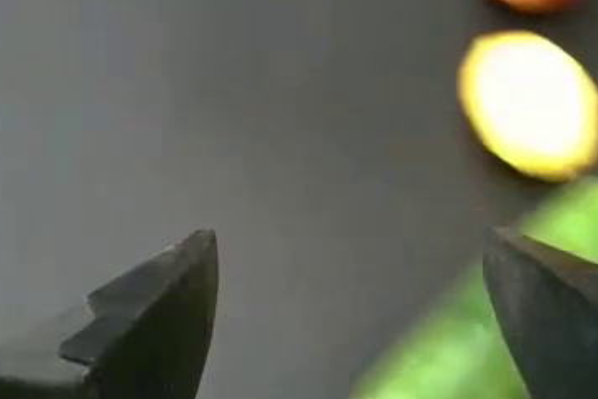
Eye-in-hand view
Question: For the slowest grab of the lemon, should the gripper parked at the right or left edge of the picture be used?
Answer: left

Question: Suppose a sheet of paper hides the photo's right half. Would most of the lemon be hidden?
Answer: yes

